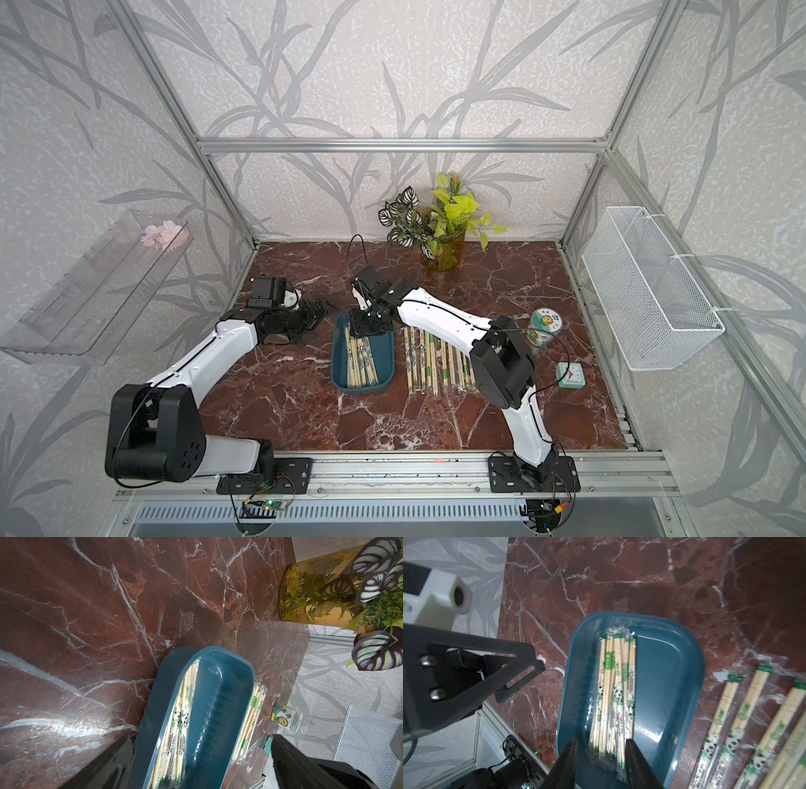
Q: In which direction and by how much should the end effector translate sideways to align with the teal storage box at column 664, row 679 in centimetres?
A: 9.3 to the right
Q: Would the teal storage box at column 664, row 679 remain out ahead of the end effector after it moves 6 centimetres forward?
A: yes
